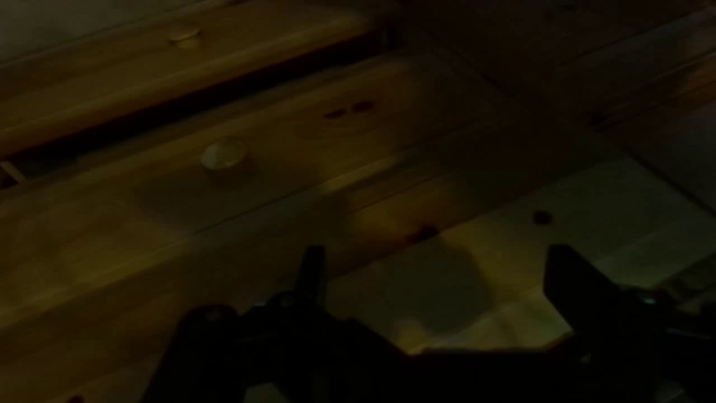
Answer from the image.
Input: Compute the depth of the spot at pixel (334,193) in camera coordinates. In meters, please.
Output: Around 0.340 m
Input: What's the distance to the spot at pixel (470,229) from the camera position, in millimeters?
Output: Around 269 mm
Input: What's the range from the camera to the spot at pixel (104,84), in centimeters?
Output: Around 48.7 cm
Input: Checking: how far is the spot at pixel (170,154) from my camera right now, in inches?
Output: Around 16.5 in
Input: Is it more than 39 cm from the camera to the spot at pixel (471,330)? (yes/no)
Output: No
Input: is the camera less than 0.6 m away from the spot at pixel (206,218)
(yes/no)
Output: Yes
